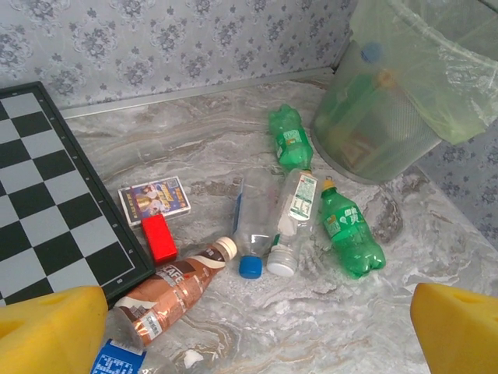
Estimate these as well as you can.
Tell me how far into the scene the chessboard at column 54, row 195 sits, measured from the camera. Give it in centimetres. approximately 37.7 centimetres
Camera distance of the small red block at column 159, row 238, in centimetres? approximately 39.5 centimetres
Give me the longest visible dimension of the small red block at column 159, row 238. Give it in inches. approximately 2.5 inches
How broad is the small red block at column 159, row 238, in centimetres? approximately 2.9 centimetres
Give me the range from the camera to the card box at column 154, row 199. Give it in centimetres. approximately 43.6 centimetres
